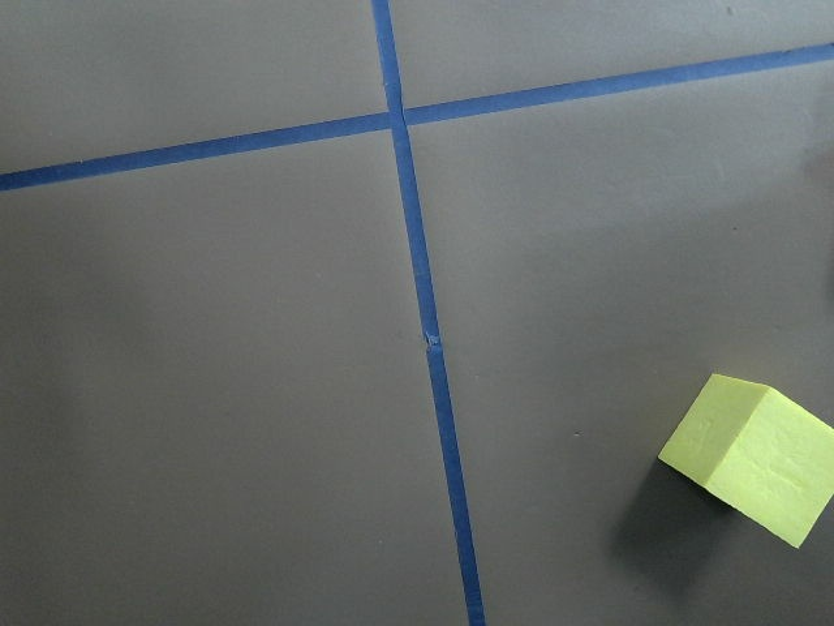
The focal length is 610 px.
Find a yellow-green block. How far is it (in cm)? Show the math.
Position in the image: (753, 455)
Edges: (727, 503), (793, 402)
Size in the image = sqrt((793 - 727)**2 + (503 - 402)**2) = 121 px
Physical size ~ 6.1 cm
Distance from the camera = focal length * physical size / size in the image = 610 * 6.1 / 121 = 30.8 cm
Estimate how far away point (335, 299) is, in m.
0.359
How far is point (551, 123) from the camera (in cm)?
35.7
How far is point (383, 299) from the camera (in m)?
0.360
